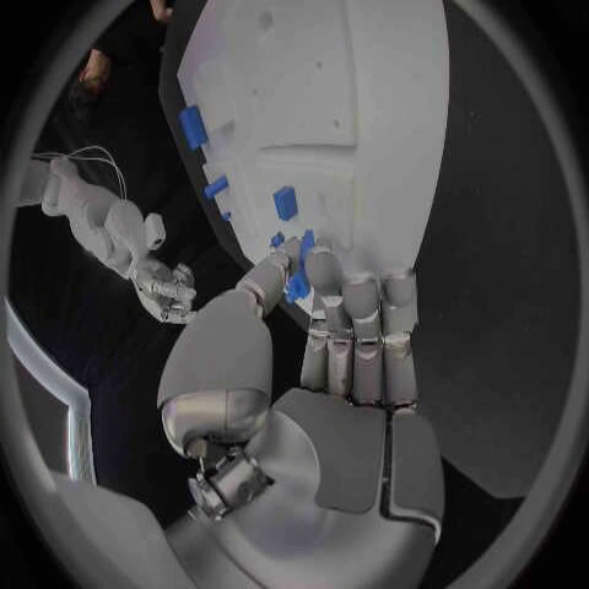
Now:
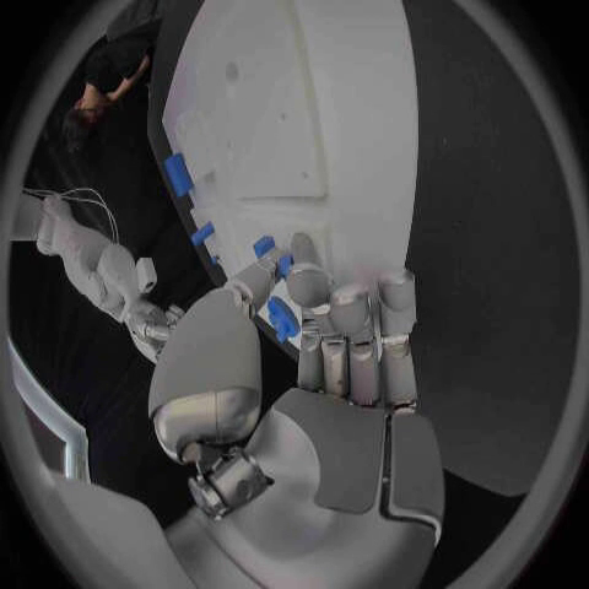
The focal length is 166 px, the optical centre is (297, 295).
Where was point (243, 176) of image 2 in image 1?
[267, 123]
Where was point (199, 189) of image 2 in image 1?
[215, 141]
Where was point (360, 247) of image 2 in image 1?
[385, 205]
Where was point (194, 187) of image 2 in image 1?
[208, 140]
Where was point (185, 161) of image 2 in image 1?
[201, 113]
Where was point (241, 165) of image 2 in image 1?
[265, 112]
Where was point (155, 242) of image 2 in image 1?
[166, 198]
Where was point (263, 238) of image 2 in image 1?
[283, 189]
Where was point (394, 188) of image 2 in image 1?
[426, 150]
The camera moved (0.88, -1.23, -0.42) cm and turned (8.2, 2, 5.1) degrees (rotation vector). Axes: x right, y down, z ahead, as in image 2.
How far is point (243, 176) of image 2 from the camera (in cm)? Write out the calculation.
In image 1: (267, 123)
Lens distortion: too large to triangulate
Depth by eye ≈ 13.5 cm
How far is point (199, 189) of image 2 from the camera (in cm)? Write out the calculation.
In image 1: (215, 141)
Lens distortion: too large to triangulate
Depth by eye ≈ 23.4 cm
